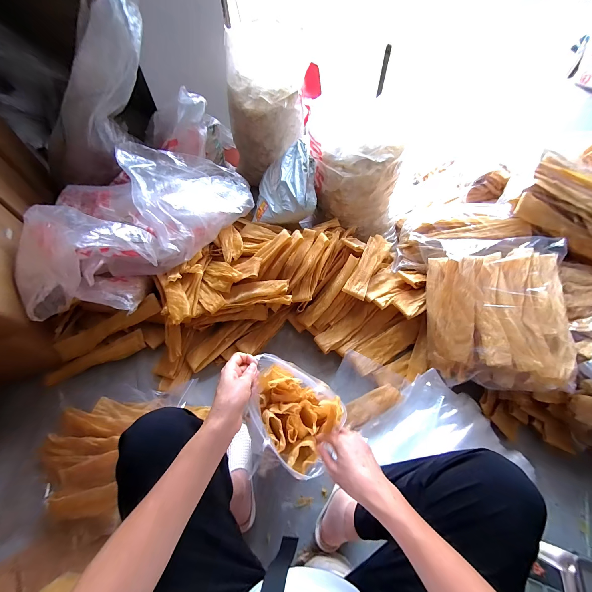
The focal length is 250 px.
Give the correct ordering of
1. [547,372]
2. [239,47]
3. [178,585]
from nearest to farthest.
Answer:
[178,585]
[547,372]
[239,47]

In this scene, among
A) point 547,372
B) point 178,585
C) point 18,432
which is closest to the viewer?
point 178,585

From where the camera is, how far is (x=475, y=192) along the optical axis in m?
1.023

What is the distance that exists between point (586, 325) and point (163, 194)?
1.364 m

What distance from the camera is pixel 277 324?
0.916 meters

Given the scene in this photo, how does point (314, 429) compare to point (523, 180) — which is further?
point (523, 180)

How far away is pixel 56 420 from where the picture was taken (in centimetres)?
80.4

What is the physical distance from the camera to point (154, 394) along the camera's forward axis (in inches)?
30.97

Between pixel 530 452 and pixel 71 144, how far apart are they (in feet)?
5.827

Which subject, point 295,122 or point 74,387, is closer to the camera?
point 74,387

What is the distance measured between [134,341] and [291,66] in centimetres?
122.5

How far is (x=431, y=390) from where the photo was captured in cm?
78.0

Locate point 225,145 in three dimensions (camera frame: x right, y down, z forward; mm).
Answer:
(-349, -747, 1259)

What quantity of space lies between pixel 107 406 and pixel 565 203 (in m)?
1.550

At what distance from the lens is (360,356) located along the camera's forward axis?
32.37 inches

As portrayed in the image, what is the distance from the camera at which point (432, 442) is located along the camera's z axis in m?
0.739

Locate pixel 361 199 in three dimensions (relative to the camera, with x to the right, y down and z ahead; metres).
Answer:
(0.261, -0.386, 1.016)

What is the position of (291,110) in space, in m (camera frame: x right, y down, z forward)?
(-0.018, -0.810, 1.112)

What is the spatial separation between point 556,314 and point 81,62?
1587 millimetres

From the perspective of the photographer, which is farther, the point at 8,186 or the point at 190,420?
the point at 8,186

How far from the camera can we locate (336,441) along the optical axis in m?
0.409

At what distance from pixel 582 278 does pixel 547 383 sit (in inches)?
16.36

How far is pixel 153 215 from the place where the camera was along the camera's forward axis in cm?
83.2
